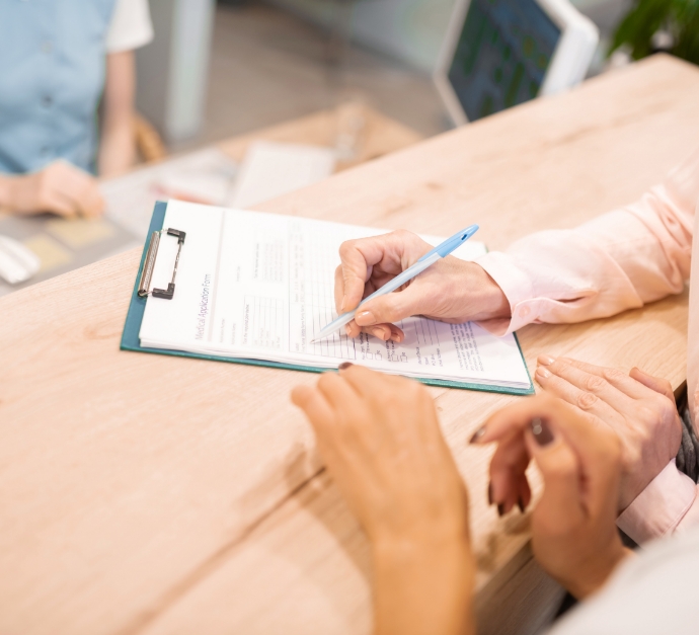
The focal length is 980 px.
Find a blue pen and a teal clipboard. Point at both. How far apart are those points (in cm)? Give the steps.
Blue pen: at (403, 278), depth: about 69.0 cm
Teal clipboard: at (141, 307), depth: about 67.9 cm
Offset across the image: about 18.5 cm
Depth offset = 69.0 - 67.9 = 1.1 cm
Distance = sqrt(offset across the image^2 + depth offset^2) = sqrt(18.5^2 + 1.1^2) = 18.5 cm
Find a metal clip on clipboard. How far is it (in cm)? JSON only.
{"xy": [152, 265], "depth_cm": 70.2}
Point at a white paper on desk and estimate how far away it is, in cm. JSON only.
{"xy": [295, 302], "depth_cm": 71.3}
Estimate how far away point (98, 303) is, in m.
0.68
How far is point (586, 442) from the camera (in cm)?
56.5
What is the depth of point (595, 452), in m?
0.56
